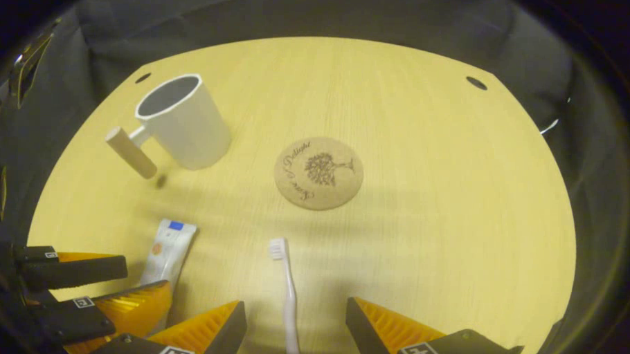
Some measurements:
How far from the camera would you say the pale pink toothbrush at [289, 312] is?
6.6 in from the camera.
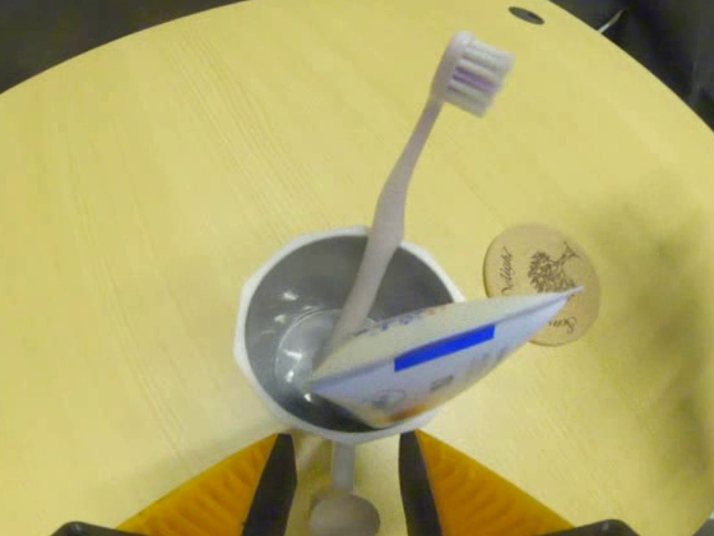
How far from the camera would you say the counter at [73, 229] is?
9.8 in from the camera.
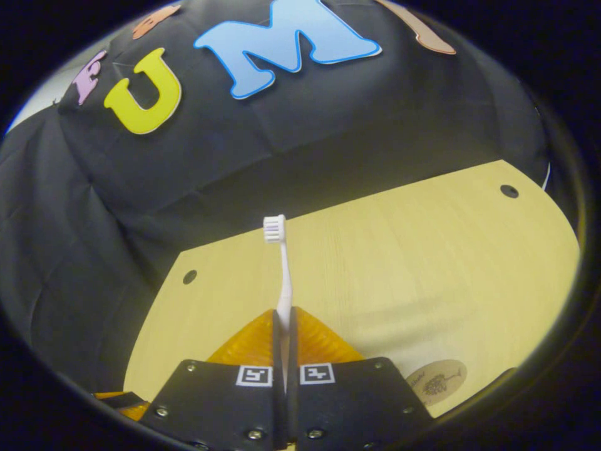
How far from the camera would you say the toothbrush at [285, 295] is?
6.1 in from the camera.
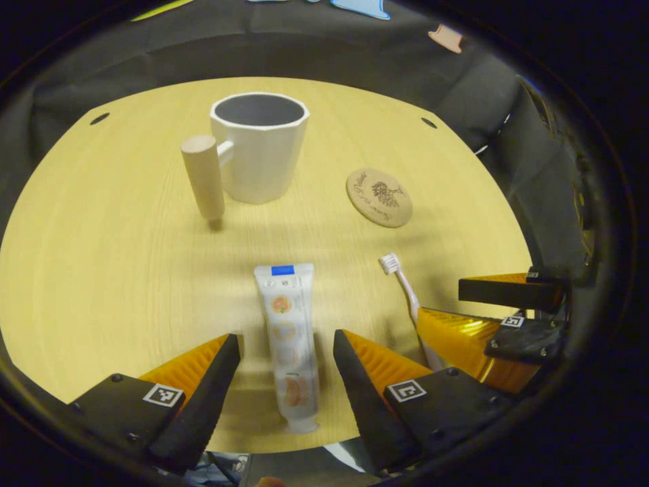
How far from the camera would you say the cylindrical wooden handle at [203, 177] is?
4.5 in from the camera.
